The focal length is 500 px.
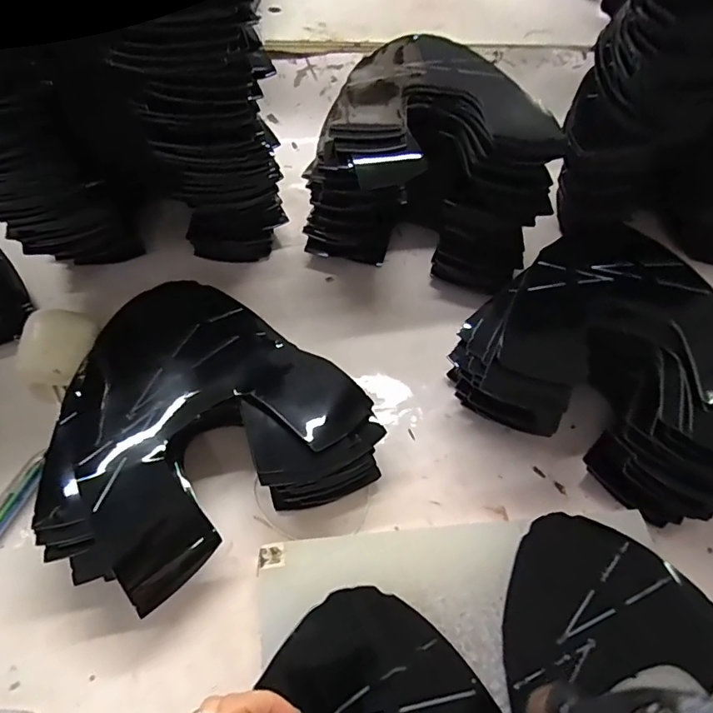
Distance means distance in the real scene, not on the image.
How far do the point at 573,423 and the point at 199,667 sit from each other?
1.081 feet

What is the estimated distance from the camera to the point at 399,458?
38.9 cm

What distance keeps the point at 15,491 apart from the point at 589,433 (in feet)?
1.416

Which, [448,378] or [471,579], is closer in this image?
[471,579]

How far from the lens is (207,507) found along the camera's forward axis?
35.2cm

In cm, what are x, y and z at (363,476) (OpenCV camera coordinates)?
(0.5, 8.8, 36.3)

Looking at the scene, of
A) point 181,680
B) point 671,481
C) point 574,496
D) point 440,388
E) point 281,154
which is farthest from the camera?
point 281,154

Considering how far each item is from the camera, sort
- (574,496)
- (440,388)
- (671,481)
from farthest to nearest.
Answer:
(440,388) → (574,496) → (671,481)

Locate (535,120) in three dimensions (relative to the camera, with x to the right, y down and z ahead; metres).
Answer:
(0.160, -0.211, 0.444)

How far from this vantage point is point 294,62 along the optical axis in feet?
1.934

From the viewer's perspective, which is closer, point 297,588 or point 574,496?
point 297,588

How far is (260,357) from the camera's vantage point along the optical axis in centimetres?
37.1

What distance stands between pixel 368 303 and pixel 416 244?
11.0cm

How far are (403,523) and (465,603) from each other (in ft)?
0.220

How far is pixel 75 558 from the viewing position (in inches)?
11.62

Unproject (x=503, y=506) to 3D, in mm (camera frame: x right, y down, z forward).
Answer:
(110, 113, 373)

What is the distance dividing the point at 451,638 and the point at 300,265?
35.5 centimetres

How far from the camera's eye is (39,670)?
11.39 inches

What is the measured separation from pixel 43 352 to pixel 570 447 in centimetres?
42.3

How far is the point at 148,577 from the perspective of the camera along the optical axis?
0.947 feet

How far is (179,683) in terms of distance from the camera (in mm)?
293

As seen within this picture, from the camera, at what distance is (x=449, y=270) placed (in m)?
0.483

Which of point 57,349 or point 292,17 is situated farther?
point 292,17
